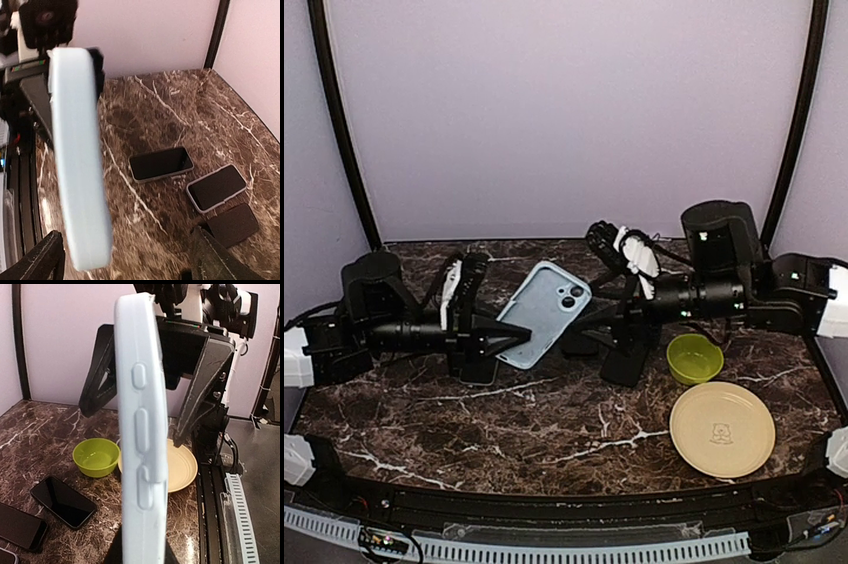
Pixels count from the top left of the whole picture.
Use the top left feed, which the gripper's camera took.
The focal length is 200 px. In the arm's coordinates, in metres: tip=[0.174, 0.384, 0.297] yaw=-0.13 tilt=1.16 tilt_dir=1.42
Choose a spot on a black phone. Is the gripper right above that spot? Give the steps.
Black phone: pixel (160, 164)
Spot straight below the gripper: (121, 272)
Offset right in the image ≈ 0.087 m
Offset up in the image ≈ 0.237 m
Image right, in the arm's axes = (cos(yaw), sin(yaw)) = (cos(-0.13), sin(-0.13)) = (0.992, -0.130)
Image up, in the arm's axes = (-sin(yaw), cos(yaw)) = (0.130, 0.992)
Move = offset right · image right + offset up · image up = 0.087 · (0.992, -0.130) + 0.237 · (0.130, 0.992) = (0.117, 0.224) m
Target = tip + move = (0.174, 0.384) + (0.117, 0.224) = (0.291, 0.608) m
Length of the move = √(0.117² + 0.224²) = 0.253 m
Lined up (within 0.02 m)? 0.253 ≥ 0.02, so no
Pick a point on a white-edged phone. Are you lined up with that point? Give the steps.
White-edged phone: pixel (217, 187)
Spot straight below the gripper: (121, 272)
Offset right in the image ≈ 0.212 m
Offset up in the image ≈ 0.167 m
Image right, in the arm's axes = (cos(yaw), sin(yaw)) = (cos(-0.13), sin(-0.13)) = (0.992, -0.130)
Image up, in the arm's axes = (-sin(yaw), cos(yaw)) = (0.130, 0.992)
Move = offset right · image right + offset up · image up = 0.212 · (0.992, -0.130) + 0.167 · (0.130, 0.992) = (0.232, 0.138) m
Target = tip + move = (0.174, 0.384) + (0.232, 0.138) = (0.406, 0.522) m
Length of the move = √(0.232² + 0.138²) = 0.270 m
Lined up (within 0.02 m)? 0.270 ≥ 0.02, so no
